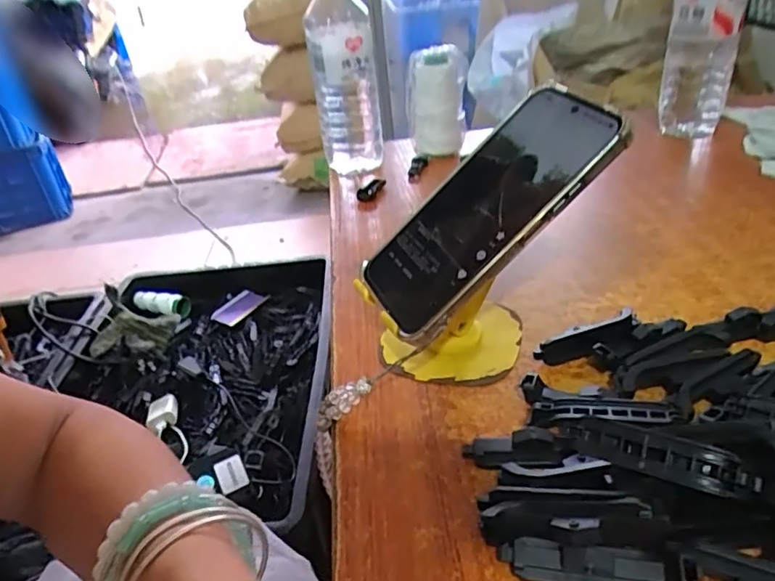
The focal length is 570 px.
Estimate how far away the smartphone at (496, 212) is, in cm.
33.3
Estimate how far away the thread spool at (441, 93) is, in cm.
63.9
